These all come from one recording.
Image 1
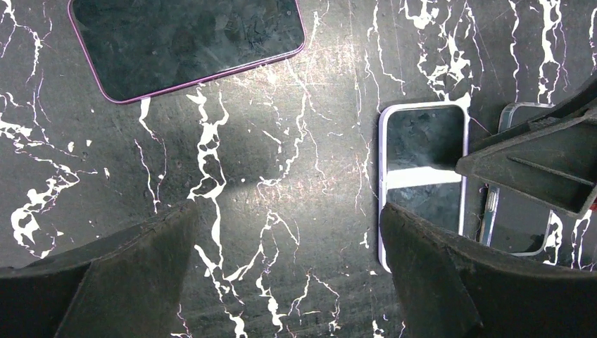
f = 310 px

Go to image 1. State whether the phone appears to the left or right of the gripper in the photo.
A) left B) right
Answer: A) left
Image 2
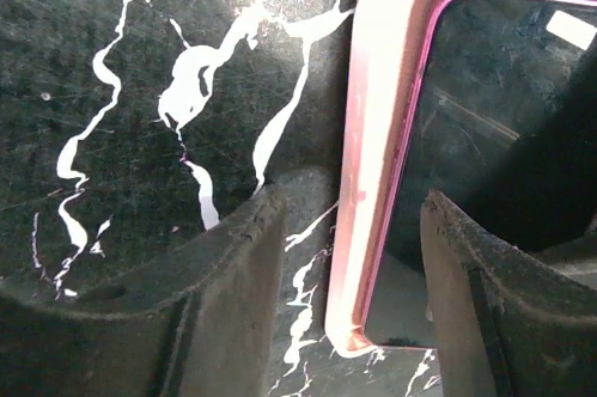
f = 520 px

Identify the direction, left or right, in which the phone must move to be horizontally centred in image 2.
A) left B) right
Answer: A) left
